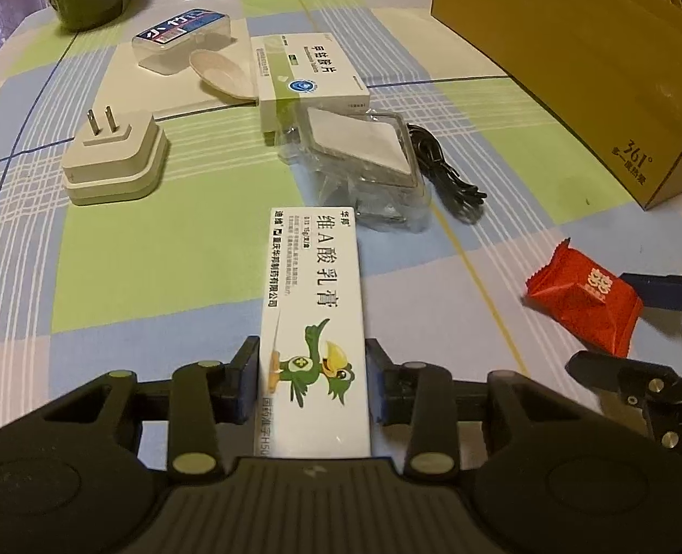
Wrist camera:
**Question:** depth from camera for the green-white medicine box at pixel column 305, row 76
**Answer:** about 0.250 meters

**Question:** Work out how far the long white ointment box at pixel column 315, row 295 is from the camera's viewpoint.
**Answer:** about 0.157 meters

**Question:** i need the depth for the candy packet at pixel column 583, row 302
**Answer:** about 0.176 meters

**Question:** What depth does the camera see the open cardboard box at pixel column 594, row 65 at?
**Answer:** about 0.241 meters

